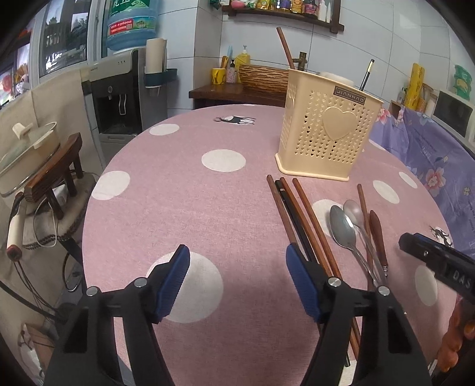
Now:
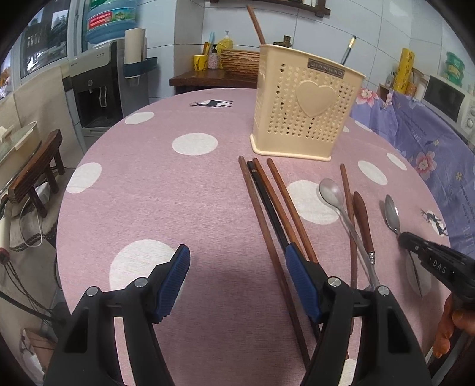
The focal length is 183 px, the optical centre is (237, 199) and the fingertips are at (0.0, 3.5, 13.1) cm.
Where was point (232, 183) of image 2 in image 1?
[262, 201]
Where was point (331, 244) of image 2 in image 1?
[351, 258]
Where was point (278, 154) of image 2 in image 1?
[302, 174]
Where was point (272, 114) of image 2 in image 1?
[299, 136]
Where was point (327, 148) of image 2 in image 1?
[346, 169]
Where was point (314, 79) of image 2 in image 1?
[339, 105]
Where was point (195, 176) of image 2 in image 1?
[227, 193]
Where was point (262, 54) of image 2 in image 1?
[292, 79]
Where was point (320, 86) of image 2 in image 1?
[343, 112]
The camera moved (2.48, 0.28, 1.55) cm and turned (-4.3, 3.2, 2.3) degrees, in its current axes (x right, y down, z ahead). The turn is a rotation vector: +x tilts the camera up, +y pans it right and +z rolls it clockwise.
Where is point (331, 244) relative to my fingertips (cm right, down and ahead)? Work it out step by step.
Match in image 1: (351, 258)
Lens distortion: too large to triangulate
Depth ≈ 16.6 cm
Right of the camera ≈ 9.7 cm
Down from the camera ≈ 4.7 cm
Offset = (right, down, depth) - fingertips = (9.7, 4.7, 16.6) - (0.0, 3.5, 13.1) = (9.7, 1.2, 3.5) cm
Between the fingers? no
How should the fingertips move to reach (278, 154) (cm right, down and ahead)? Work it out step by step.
Match in image 1: (302, 174)
Lens distortion: too large to triangulate
Depth ≈ 26.0 cm
Right of the camera ≈ 6.1 cm
Down from the camera ≈ -6.7 cm
Offset = (right, down, depth) - fingertips = (6.1, -6.7, 26.0) - (0.0, 3.5, 13.1) = (6.1, -10.2, 12.9) cm
Between the fingers? no
